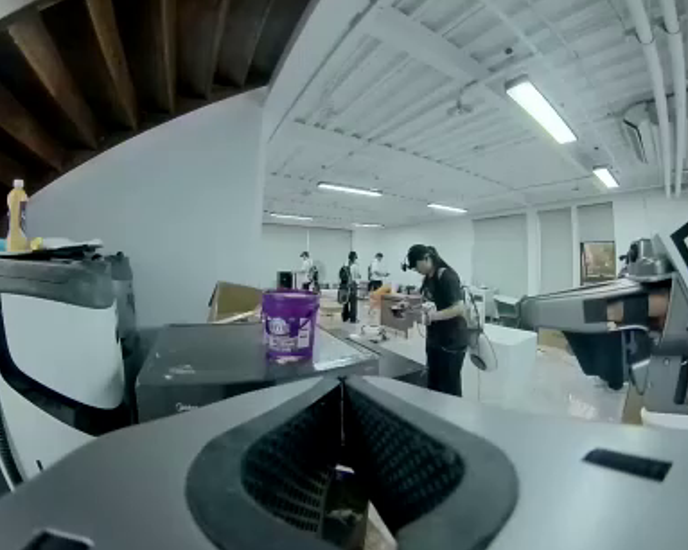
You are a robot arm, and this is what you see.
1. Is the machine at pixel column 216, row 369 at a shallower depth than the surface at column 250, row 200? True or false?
true
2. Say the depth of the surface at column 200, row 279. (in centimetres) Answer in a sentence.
Seen from the camera, the surface at column 200, row 279 lies at a depth of 182.6 cm.
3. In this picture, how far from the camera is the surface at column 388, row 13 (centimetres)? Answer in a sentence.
The z-distance from the camera to the surface at column 388, row 13 is 116.6 cm.
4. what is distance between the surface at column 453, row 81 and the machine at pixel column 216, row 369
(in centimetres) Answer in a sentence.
Between the surface at column 453, row 81 and the machine at pixel column 216, row 369, the distance is 258.1 cm.
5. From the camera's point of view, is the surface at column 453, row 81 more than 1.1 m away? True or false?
true
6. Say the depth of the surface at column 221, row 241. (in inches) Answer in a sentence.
Looking through the camera, the surface at column 221, row 241 is about 74.9 in away.
